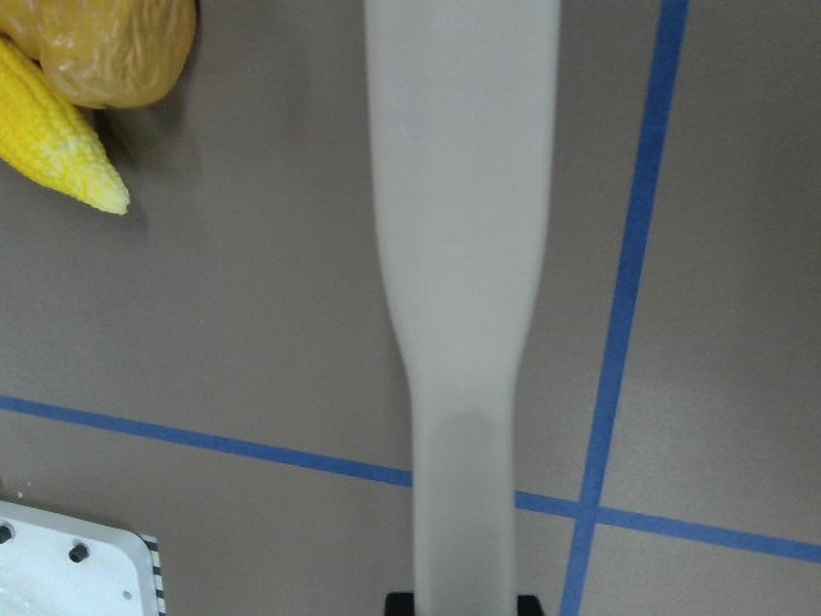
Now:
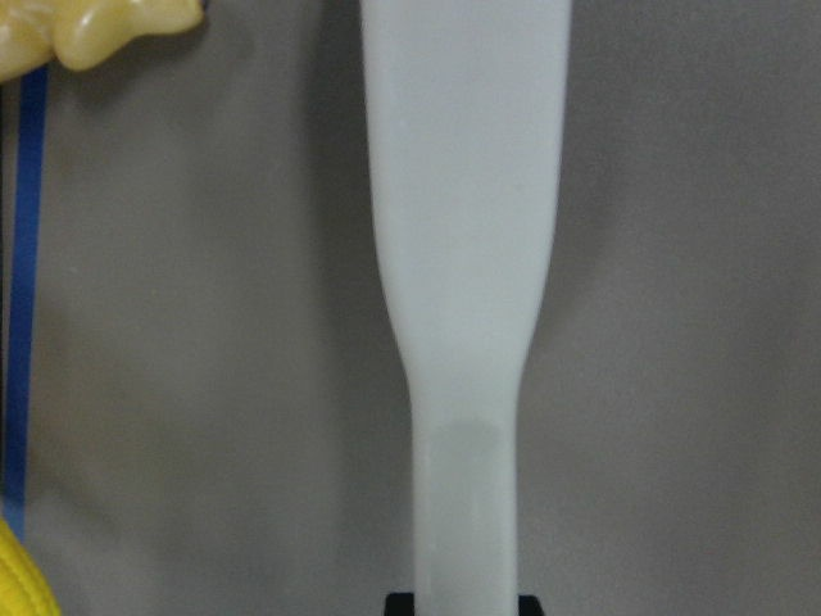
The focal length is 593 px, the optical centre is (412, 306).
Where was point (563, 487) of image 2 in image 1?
[268, 55]
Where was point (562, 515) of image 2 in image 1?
[274, 81]
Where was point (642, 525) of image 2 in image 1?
[333, 75]
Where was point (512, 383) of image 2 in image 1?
moved
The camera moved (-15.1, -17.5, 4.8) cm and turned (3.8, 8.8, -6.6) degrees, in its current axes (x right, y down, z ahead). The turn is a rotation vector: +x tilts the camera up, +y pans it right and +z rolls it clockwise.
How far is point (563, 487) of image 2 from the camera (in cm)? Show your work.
Same point in image 1: (268, 55)
Lens distortion: small
Without the rotation = (268, 55) rotated by (-3.8, -8.8, 6.6) degrees = (201, 69)
Parallax in y = 69 - 487 = -418 px
Pixels from centre = 69 - 306 = -237 px
Depth = (focal length × move down - pixels from centre × move ahead) / parallax = (593 × (-17.5) - (-237) × 4.8) / (-418) = (-10377.5 - (-1137.6)) / (-418) = -9239.9 / (-418) = 22.1 cm
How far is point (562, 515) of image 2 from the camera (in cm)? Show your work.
Same point in image 1: (274, 81)
Lens distortion: small
Without the rotation = (274, 81) rotated by (-3.8, -8.8, 6.6) degrees = (204, 96)
Parallax in y = 96 - 515 = -419 px
Pixels from centre = 96 - 306 = -210 px
Depth = (focal length × move down - pixels from centre × move ahead) / parallax = (593 × (-17.5) - (-210) × 4.8) / (-419) = (-10377.5 - (-1008)) / (-419) = -9369.5 / (-419) = 22.4 cm
